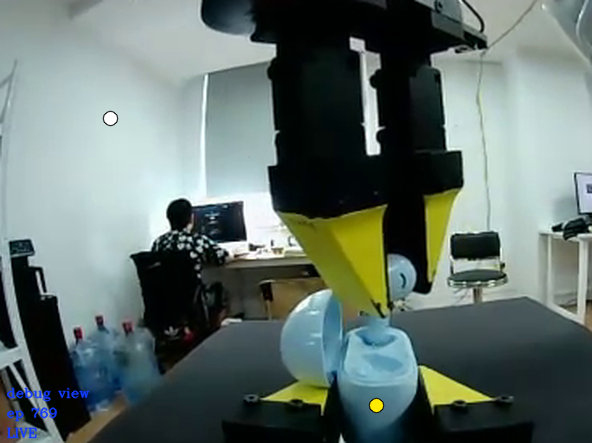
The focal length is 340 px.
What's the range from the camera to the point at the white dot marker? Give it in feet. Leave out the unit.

7

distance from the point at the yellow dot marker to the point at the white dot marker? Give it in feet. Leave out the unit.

9

